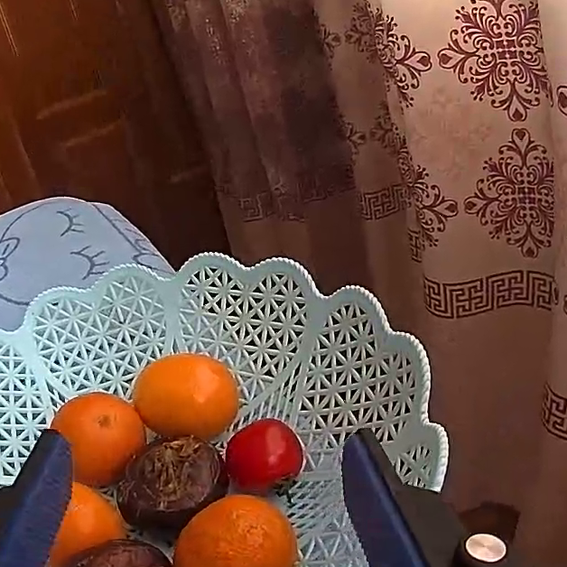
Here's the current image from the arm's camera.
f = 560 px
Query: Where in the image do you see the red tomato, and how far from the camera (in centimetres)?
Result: <264, 455>, 19.4 centimeters
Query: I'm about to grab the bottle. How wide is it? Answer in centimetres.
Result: can't see any bottle
